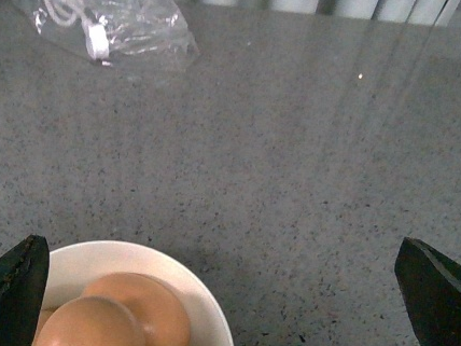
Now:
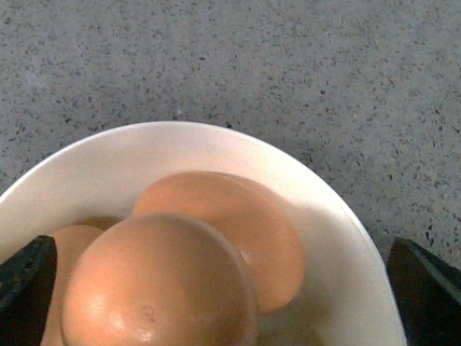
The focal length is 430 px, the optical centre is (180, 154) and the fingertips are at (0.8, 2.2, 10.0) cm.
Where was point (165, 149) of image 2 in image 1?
[102, 258]
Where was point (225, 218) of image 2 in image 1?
[138, 302]
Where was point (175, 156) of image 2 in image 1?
[109, 262]
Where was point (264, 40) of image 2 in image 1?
[177, 176]
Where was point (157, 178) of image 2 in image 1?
[97, 277]
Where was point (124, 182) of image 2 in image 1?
[74, 281]
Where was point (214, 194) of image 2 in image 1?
[132, 287]
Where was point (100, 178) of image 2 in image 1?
[57, 277]
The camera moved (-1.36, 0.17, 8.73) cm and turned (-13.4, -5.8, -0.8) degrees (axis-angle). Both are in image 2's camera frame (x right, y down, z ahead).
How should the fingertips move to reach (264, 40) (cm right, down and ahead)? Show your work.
Match in image 1: (177, 176)
Lens distortion: small
With the camera's turn undone = (177, 176) rotated by (13.4, 5.8, 0.8) degrees = (222, 75)
Shift in x = 222 − 264 = -42 px
Pixels from centre = 222 − 180 = 42 px
Depth = (focal length × move right − pixels from centre × move ahead) / shift = (430 × (-1.36) − 42 × 8.73) / (-42) = (-584.8 − 366.66) / (-42) = -951.46 / (-42) = 22.7 cm
Right of the camera = (x − centre x) × depth / focal length = (264 − 180) × 22.7 / 430 = 4.4 cm
Down from the camera = (y − centre y) × depth / focal length = (40 − 154) × 22.7 / 430 = -6.0 cm
From the fingertips = (right, down, depth) − fingertips = (4.4, -6.0, 22.7) − (0.8, 2.2, 10.0) = (3.6, -8.2, 12.7) cm
Between the fingers? no
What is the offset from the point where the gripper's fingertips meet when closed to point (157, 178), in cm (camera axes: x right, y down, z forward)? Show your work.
Match in image 1: (97, 277)
Lens distortion: small, but the parallax is too slight for a reliable depth
Estimated depth ≈ 14.0 cm
Right of the camera = (x − centre x) × depth / focal length = (157 − 180) × 14.0 / 430 = -0.7 cm
Down from the camera = (y − centre y) × depth / focal length = (178 − 154) × 14.0 / 430 = 0.8 cm
From the fingertips = (right, down, depth) − fingertips = (-0.7, 0.8, 14.0) − (0.8, 2.2, 10.0) = (-1.5, -1.4, 4.0) cm
Between the fingers? no
